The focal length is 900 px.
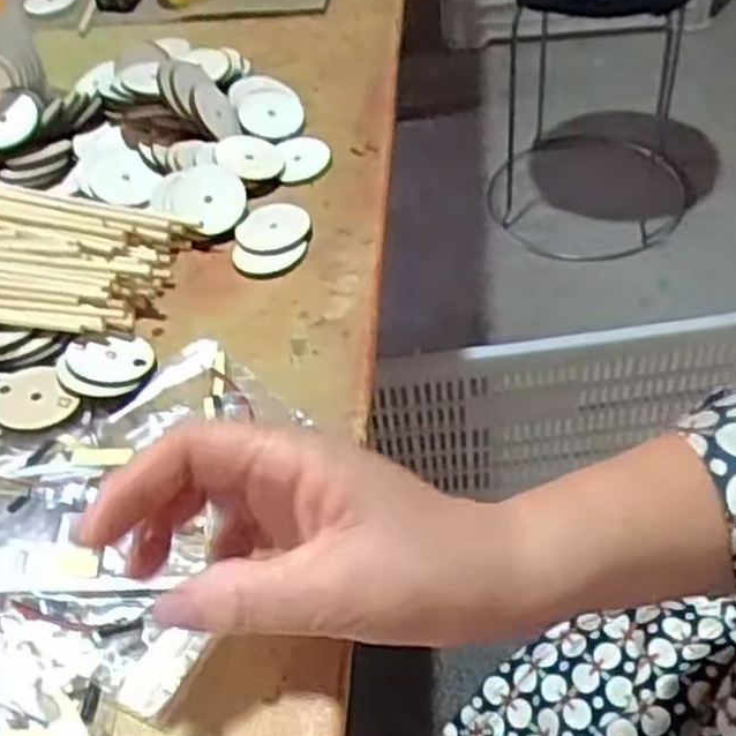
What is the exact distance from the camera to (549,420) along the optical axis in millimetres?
1106

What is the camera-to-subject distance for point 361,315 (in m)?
0.483

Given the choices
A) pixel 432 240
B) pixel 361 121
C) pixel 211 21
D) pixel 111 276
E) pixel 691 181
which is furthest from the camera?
pixel 691 181

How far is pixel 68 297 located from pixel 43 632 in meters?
0.187

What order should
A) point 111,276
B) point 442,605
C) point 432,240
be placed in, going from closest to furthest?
1. point 442,605
2. point 111,276
3. point 432,240

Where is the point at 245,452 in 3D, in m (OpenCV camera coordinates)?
(-0.038, 0.026, 0.281)

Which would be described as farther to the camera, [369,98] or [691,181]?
[691,181]

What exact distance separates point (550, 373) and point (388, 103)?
0.508 m

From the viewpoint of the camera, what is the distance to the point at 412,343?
139.2 cm

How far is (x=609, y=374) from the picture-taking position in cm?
106.5

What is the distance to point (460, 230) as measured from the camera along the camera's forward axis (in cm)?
156.8

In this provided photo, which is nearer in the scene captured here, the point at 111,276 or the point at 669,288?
the point at 111,276

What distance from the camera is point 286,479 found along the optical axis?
27.9 centimetres

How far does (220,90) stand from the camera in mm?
593

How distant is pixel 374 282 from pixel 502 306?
0.968 meters

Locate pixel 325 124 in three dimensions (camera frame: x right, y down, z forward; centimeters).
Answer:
(-2.8, -16.1, 60.2)

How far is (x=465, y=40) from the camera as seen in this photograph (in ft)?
6.603

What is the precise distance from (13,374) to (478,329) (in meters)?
1.005

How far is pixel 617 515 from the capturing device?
309mm

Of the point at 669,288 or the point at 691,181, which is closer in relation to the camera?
the point at 669,288

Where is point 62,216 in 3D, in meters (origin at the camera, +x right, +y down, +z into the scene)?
(-0.179, -0.089, 0.534)

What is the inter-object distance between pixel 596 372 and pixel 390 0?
526mm

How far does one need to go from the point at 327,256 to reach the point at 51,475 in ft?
0.641
